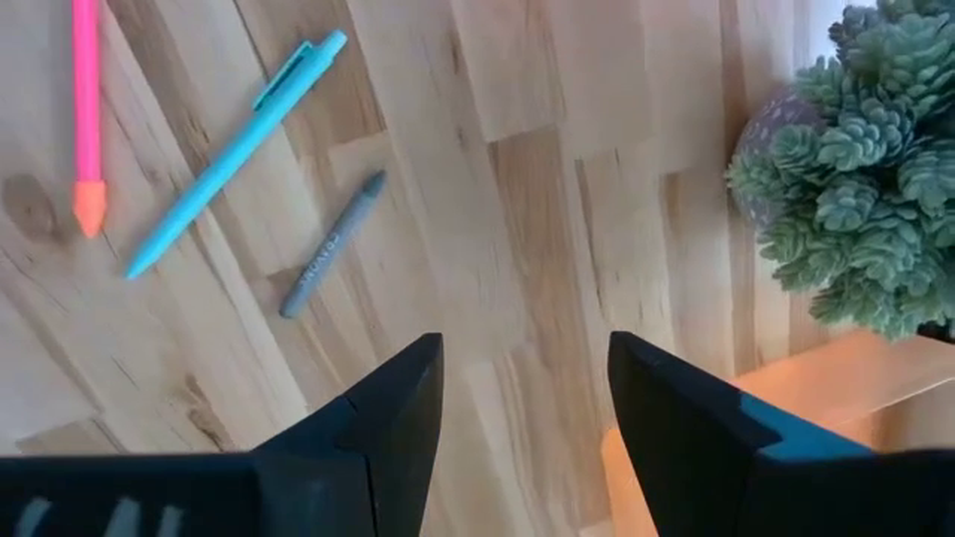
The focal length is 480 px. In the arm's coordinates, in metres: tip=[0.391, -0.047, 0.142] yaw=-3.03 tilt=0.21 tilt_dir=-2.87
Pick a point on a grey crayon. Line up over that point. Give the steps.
Grey crayon: pixel (360, 206)
Going straight down, the gripper lands at: (447, 213)
Error right in the picture ≈ -0.043 m
Error up in the picture ≈ 0.006 m
Picture right, in the arm's axes = (cos(yaw), sin(yaw)) = (cos(-3.03), sin(-3.03)) = (-0.994, -0.111)
Picture up, in the arm's axes = (-sin(yaw), cos(yaw)) = (0.111, -0.994)
Move = error right × picture right + error up × picture up = -0.043 × (-0.994, -0.111) + 0.006 × (0.111, -0.994) = (0.043, -0.001) m
Goal = tip + move = (0.391, -0.047) + (0.043, -0.001) = (0.434, -0.048) m
Length of the move = √(0.043² + (-0.001)²) = 0.043 m
Lined up already (within 0.02 m)? 0.043 ≥ 0.02, so no
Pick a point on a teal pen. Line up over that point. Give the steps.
Teal pen: pixel (306, 66)
Going straight down, the gripper lands at: (447, 213)
Error right in the picture ≈ -0.061 m
Error up in the picture ≈ 0.068 m
Picture right, in the arm's axes = (cos(yaw), sin(yaw)) = (cos(-3.03), sin(-3.03)) = (-0.994, -0.111)
Picture up, in the arm's axes = (-sin(yaw), cos(yaw)) = (0.111, -0.994)
Move = error right × picture right + error up × picture up = -0.061 × (-0.994, -0.111) + 0.068 × (0.111, -0.994) = (0.068, -0.061) m
Goal = tip + move = (0.391, -0.047) + (0.068, -0.061) = (0.459, -0.108) m
Length of the move = √(0.068² + (-0.061)²) = 0.091 m
Lined up already (within 0.02 m)? 0.091 ≥ 0.02, so no
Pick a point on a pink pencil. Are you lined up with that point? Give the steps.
Pink pencil: pixel (91, 187)
Going straight down, the gripper lands at: (447, 213)
Error right in the picture ≈ -0.151 m
Error up in the picture ≈ 0.020 m
Picture right, in the arm's axes = (cos(yaw), sin(yaw)) = (cos(-3.03), sin(-3.03)) = (-0.994, -0.111)
Picture up, in the arm's axes = (-sin(yaw), cos(yaw)) = (0.111, -0.994)
Move = error right × picture right + error up × picture up = -0.151 × (-0.994, -0.111) + 0.020 × (0.111, -0.994) = (0.152, -0.003) m
Goal = tip + move = (0.391, -0.047) + (0.152, -0.003) = (0.543, -0.050) m
Length of the move = √(0.152² + (-0.003)²) = 0.152 m
Lined up (within 0.02 m)? 0.152 ≥ 0.02, so no
